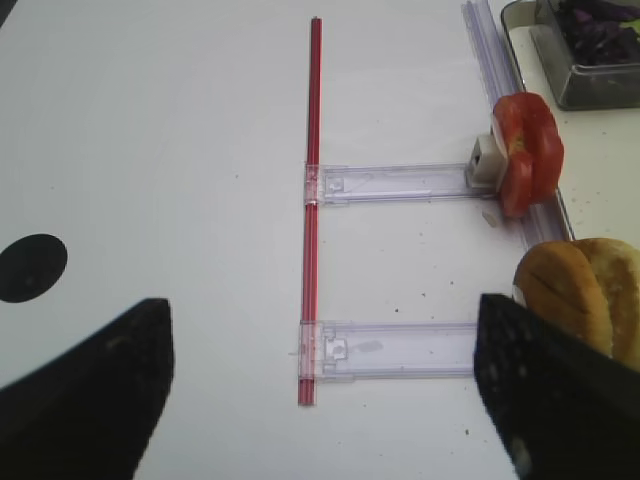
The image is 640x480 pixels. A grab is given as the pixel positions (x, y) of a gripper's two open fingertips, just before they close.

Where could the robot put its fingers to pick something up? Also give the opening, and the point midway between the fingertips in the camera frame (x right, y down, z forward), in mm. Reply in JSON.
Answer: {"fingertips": [[453, 157], [567, 145]], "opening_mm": 83, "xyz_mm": [140, -49, 363]}

